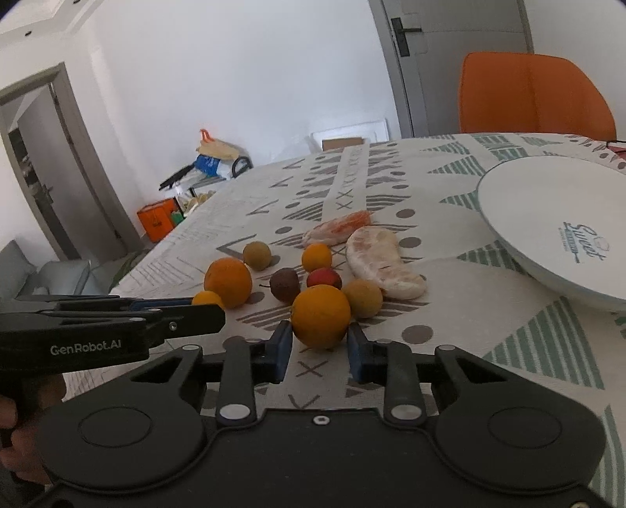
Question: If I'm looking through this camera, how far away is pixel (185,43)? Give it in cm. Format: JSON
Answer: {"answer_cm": 138.2}

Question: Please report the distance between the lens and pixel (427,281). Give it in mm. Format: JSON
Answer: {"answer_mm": 193}

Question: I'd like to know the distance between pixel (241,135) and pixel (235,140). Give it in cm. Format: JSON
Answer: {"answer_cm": 5.8}

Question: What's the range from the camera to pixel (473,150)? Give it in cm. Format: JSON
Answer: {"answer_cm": 35.4}

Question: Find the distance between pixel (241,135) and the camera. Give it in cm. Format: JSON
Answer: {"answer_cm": 176.1}

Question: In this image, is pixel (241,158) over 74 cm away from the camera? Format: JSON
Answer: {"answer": true}

